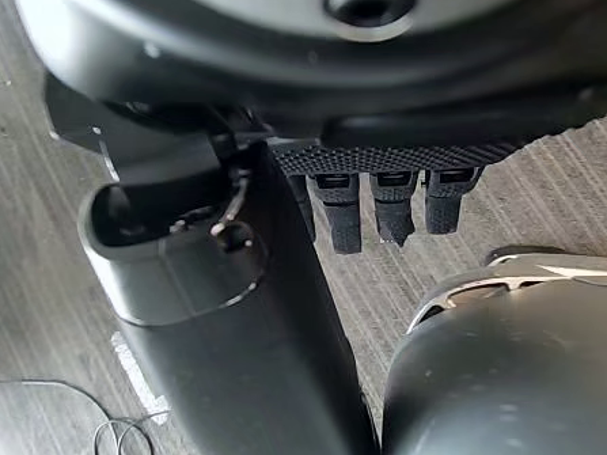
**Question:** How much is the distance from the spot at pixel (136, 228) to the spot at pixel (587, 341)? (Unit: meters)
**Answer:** Approx. 0.077 m.

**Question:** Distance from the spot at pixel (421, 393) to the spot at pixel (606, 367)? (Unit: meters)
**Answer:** Approx. 0.032 m.

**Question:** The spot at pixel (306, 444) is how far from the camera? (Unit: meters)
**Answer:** Approx. 0.069 m.

